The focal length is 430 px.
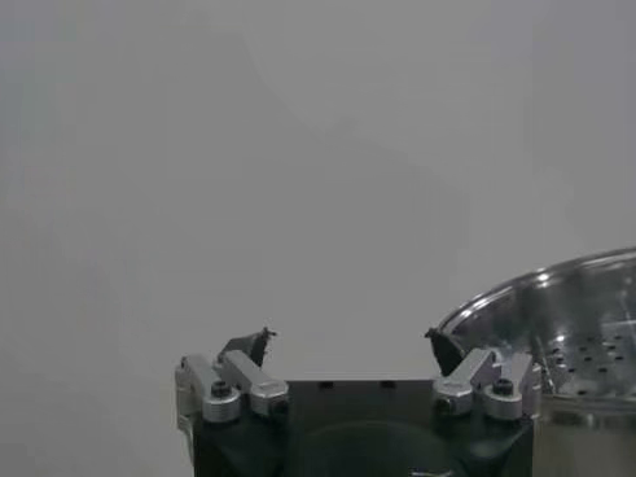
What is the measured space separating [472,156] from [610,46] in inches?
9.44

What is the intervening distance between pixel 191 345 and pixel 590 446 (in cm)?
48.5

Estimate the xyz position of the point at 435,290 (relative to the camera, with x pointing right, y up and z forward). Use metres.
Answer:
(0.160, -0.071, 0.574)

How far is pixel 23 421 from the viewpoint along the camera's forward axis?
587mm

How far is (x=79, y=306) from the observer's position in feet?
1.887

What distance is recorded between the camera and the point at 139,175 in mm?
562

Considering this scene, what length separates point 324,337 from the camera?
22.76 inches

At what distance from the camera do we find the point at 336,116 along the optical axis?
0.555 metres

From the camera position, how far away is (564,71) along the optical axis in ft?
1.826

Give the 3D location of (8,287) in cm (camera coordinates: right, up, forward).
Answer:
(-41.4, -6.5, 57.3)

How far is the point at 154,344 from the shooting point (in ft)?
1.898

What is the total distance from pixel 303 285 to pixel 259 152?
0.607 feet

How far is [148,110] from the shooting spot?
21.86 inches

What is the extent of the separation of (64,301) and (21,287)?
0.195 feet

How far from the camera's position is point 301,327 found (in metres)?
0.577

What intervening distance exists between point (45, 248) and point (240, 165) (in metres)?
0.282

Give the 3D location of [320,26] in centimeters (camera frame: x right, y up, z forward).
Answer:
(0.3, 27.2, 54.7)

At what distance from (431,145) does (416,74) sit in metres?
0.094
